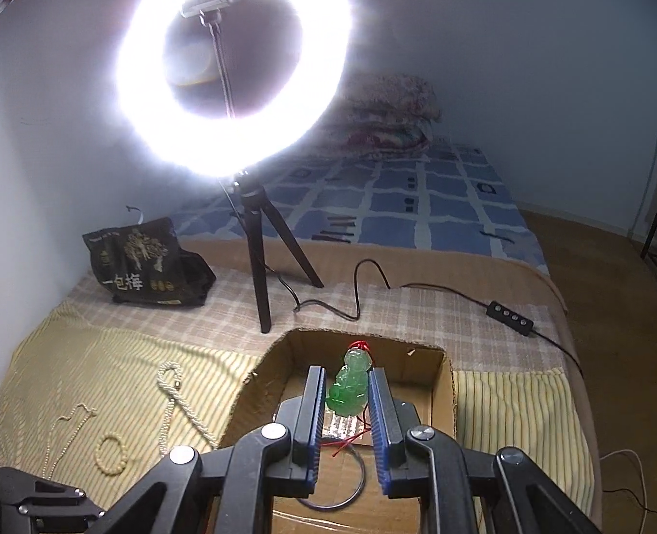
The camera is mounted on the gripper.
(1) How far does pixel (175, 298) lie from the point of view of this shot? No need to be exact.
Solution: The camera is 0.43 m from pixel (175, 298).
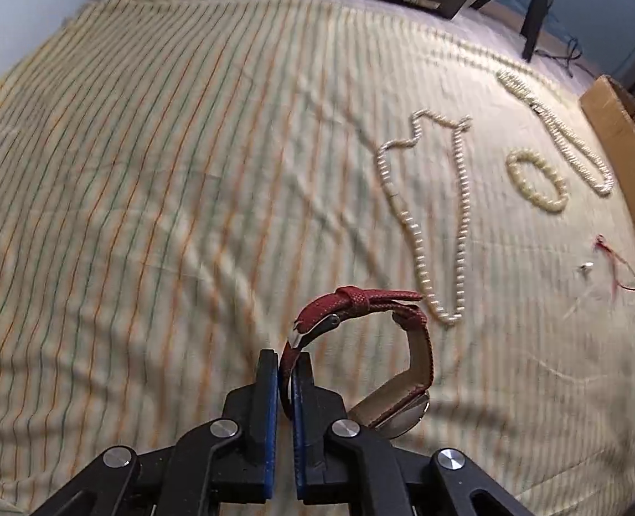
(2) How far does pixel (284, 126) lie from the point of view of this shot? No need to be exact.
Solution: The camera is 0.19 m from pixel (284, 126).
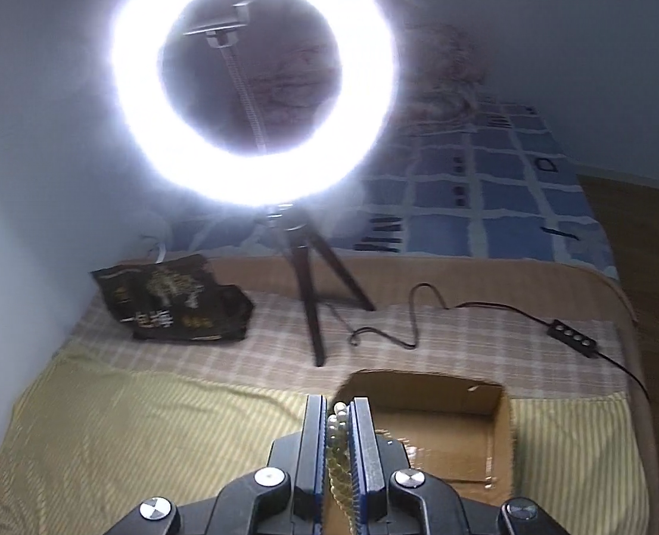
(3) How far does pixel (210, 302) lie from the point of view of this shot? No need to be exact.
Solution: The camera is 0.48 m from pixel (210, 302).
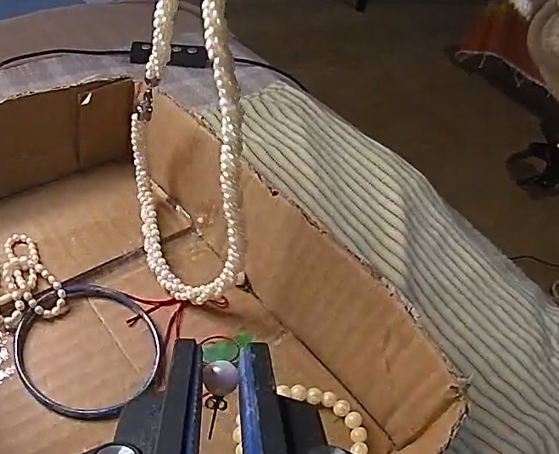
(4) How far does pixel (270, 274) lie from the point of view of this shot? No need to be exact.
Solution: The camera is 0.27 m from pixel (270, 274).
